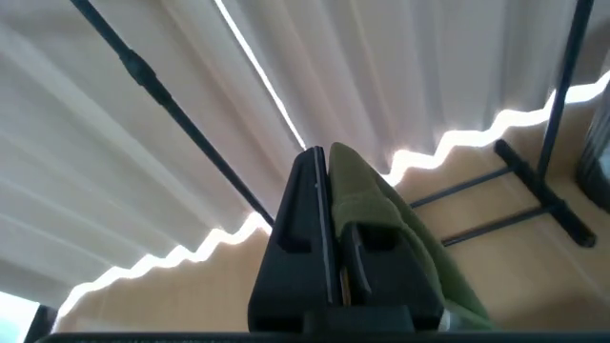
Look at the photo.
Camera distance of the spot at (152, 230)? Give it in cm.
about 114.6 centimeters
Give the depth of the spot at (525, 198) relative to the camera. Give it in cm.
about 95.0 centimeters
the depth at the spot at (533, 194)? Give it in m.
about 0.948 meters
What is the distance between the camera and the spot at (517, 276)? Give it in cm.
about 84.1 centimeters
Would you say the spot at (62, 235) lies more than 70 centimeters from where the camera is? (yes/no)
yes
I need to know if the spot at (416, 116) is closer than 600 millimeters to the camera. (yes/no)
no
